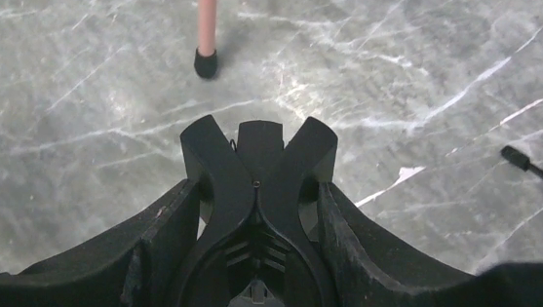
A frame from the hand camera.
the point at (532, 75) z-depth (inches): 13
farther from camera (the point at (529, 208) vs the point at (69, 268)): point at (529, 208)
the point at (39, 241) range from camera (inches): 15
depth of the point at (499, 74) (inches): 13
the point at (39, 241) to the point at (523, 36) dist (inches): 18
